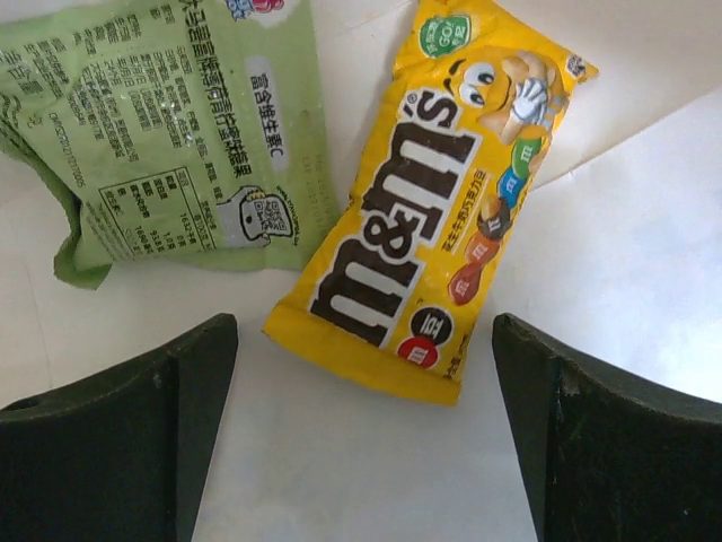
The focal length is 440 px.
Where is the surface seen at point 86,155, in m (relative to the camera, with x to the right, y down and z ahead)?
(-0.083, -0.036, 0.129)

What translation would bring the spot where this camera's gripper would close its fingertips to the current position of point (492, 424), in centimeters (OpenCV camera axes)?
(4.4, 3.4, 0.1)

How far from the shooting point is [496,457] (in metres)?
0.151

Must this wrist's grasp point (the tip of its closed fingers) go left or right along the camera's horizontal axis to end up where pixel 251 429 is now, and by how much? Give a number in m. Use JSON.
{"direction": "left", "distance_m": 0.038}

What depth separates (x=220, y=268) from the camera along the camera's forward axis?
0.149m

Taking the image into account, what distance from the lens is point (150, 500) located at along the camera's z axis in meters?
0.091

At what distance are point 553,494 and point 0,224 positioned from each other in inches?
7.43

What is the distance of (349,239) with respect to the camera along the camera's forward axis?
0.443 feet

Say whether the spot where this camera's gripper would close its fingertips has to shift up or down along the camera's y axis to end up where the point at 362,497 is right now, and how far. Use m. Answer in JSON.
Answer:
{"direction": "down", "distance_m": 0.059}

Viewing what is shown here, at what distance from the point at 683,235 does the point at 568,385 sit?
100mm

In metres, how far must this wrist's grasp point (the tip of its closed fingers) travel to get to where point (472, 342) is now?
0.037

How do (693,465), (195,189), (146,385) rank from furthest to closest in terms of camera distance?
(195,189), (146,385), (693,465)

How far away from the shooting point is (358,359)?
13.5 cm

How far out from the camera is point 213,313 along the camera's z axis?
0.149 meters

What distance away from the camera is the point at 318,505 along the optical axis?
0.149 metres

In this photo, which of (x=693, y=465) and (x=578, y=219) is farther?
(x=578, y=219)

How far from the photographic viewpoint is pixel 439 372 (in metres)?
0.137

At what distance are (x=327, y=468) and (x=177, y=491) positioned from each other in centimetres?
5.7

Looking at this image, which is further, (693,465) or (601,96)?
(601,96)

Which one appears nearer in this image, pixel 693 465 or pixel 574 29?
pixel 693 465

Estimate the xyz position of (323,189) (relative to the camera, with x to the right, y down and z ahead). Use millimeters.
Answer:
(-15, -29, 144)

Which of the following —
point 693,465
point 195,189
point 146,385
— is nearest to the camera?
point 693,465

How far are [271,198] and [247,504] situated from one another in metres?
0.102

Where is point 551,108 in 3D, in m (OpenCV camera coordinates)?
(0.056, -0.052, 0.135)

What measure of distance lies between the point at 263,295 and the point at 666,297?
5.56 inches

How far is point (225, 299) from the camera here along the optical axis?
0.149 metres

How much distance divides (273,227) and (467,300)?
6.6 centimetres
